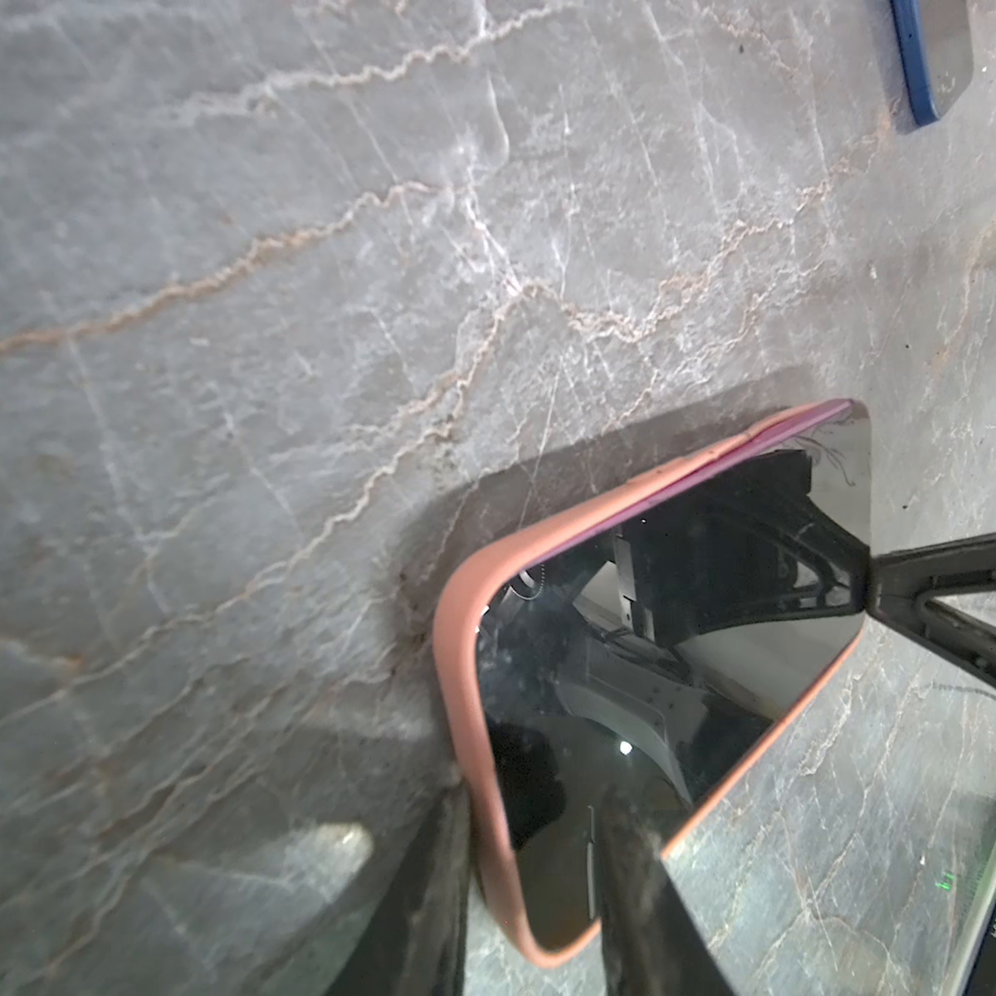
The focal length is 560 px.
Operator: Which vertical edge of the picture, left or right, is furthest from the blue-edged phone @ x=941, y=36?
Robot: left
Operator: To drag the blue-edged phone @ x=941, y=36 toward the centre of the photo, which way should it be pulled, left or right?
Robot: left
